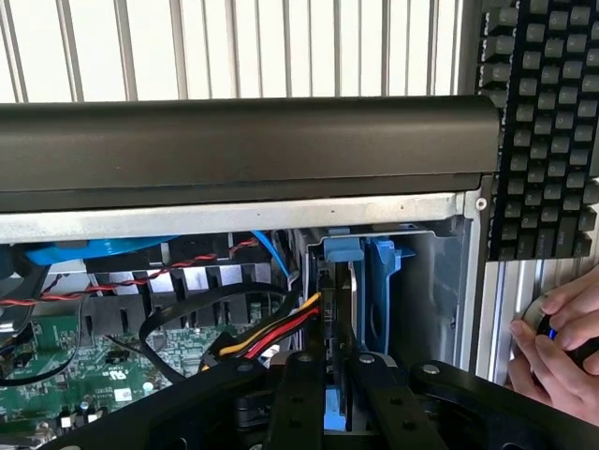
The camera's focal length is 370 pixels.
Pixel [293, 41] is 0.0 cm above the work surface.
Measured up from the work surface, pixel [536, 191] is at 3.8 cm.
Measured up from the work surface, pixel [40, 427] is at 2.4 cm.
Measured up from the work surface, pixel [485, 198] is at 17.6 cm.
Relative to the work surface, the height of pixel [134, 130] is 17.7 cm.
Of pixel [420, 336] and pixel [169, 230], pixel [169, 230] is higher.
